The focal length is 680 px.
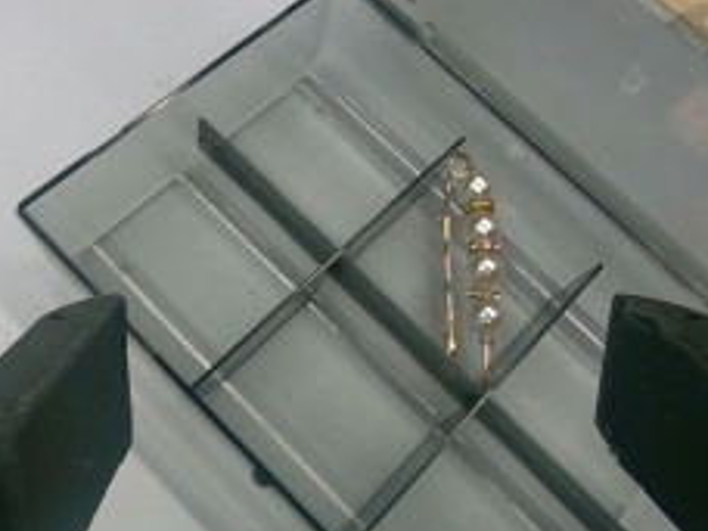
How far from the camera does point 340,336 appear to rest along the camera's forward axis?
0.698 feet

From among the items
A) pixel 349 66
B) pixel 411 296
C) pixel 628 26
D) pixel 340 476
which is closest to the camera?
pixel 340 476

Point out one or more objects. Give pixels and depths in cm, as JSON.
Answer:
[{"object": "open divided box", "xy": [159, 218], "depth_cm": 21.6}, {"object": "gold beaded hairpin", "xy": [482, 268], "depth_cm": 22.9}]

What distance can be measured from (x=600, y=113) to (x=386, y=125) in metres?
0.081

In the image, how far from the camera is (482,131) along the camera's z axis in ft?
0.720

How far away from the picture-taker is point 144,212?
0.216m

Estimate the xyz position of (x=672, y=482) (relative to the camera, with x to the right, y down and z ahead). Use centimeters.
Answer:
(3.9, 2.7, 8.5)

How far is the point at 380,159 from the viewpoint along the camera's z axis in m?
0.240

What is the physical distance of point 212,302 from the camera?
21.0 centimetres

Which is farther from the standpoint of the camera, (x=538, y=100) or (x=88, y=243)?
(x=538, y=100)

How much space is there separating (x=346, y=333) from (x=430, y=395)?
0.106 feet

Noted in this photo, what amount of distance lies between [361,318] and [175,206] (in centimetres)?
7.1

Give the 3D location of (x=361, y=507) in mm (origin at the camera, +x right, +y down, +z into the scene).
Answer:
(2, 71, 195)

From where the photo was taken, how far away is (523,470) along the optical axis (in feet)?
0.683

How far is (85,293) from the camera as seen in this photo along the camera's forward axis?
0.668ft

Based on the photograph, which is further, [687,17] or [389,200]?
[687,17]

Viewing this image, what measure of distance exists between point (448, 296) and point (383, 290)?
0.073ft

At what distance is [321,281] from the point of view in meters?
0.214
